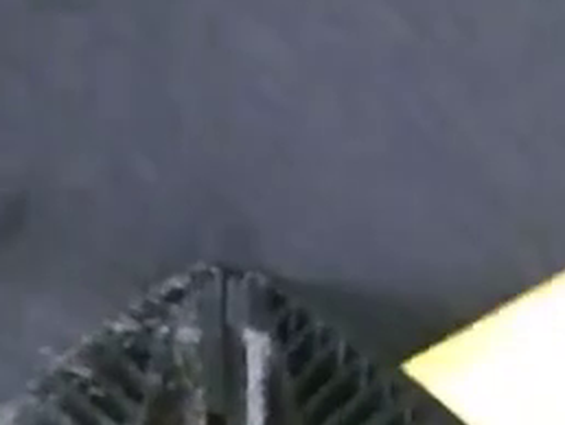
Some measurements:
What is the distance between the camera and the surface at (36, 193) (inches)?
4.4
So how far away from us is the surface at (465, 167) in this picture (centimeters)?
11.2
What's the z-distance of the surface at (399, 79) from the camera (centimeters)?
10.8
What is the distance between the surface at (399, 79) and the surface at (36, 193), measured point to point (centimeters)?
4.2
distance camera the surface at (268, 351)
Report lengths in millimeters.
116
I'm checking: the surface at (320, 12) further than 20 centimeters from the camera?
nope
